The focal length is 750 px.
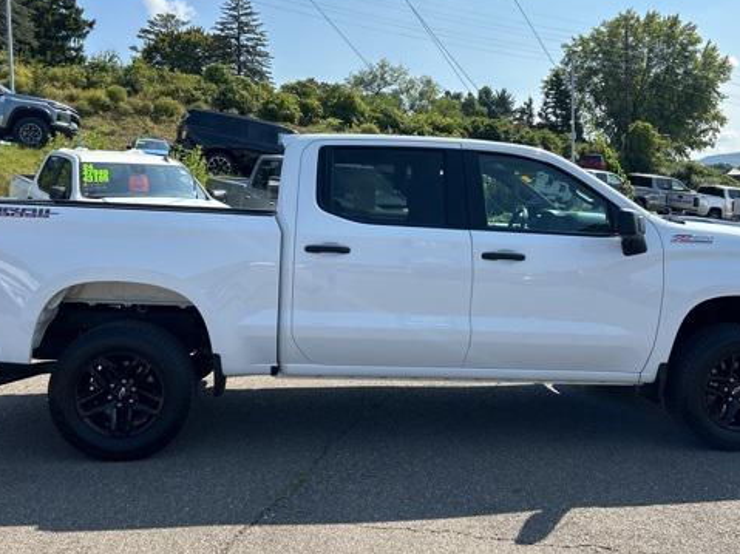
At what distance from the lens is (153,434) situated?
14.9ft

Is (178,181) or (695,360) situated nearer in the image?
(695,360)

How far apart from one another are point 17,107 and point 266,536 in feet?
62.5

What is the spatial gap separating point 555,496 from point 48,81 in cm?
3660

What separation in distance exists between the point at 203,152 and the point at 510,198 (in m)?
19.4

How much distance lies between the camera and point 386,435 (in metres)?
5.11

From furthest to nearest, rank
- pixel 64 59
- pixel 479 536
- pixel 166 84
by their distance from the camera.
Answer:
pixel 64 59 > pixel 166 84 > pixel 479 536

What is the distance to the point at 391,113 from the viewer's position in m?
44.9

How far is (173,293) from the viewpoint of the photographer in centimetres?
462

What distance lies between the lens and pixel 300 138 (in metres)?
4.78

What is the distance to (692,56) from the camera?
74.8 metres

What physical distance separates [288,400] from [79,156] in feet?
19.4

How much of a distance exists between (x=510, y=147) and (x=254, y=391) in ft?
9.48

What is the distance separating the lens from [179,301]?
4683 mm

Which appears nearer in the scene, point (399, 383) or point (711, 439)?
point (711, 439)

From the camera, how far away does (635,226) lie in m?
4.44

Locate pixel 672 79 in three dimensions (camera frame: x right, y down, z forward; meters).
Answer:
(31.11, -20.32, 75.20)

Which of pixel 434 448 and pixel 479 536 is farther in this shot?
pixel 434 448

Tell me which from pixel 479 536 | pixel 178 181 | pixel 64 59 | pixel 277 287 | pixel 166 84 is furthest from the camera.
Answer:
pixel 64 59

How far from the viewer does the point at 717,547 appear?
3618 mm

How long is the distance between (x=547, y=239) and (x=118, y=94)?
33.0 meters

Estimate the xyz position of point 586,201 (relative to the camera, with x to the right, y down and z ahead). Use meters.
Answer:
(1.37, -0.48, 4.69)

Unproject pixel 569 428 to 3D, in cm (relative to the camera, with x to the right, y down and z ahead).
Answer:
(142, 107, 533)
